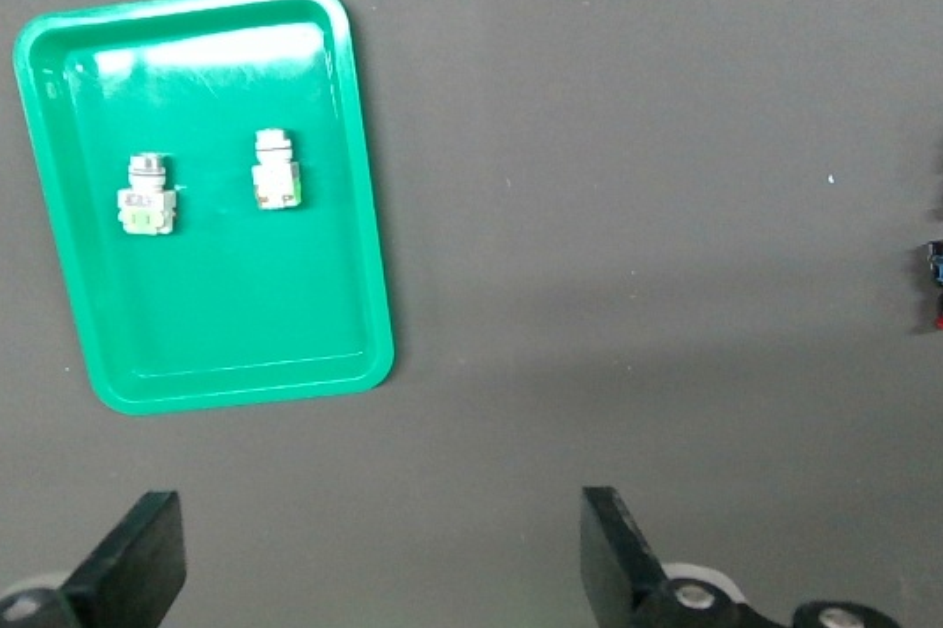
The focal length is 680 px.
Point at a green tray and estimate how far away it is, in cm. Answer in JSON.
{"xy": [252, 305], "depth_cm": 59.2}
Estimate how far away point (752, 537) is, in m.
0.640
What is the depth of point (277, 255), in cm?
58.2
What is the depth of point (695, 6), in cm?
53.4
